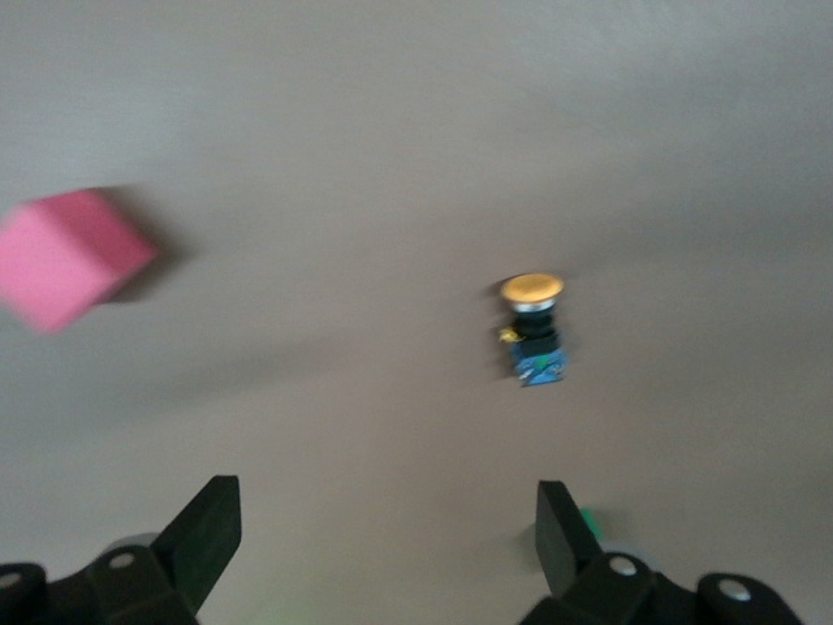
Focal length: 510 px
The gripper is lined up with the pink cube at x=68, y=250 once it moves 0.195 m left and 0.090 m up.
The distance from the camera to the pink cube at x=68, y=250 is 0.291 m.
